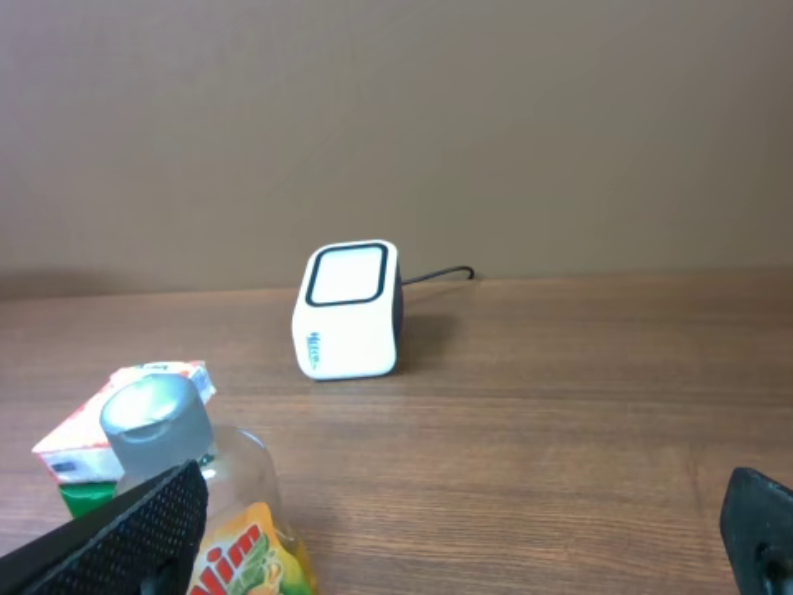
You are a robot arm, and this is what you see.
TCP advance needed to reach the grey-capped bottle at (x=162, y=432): 6.7 cm.
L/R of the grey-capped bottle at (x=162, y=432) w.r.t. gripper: Left.
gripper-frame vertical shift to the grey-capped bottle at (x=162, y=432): Down: 4.1 cm.
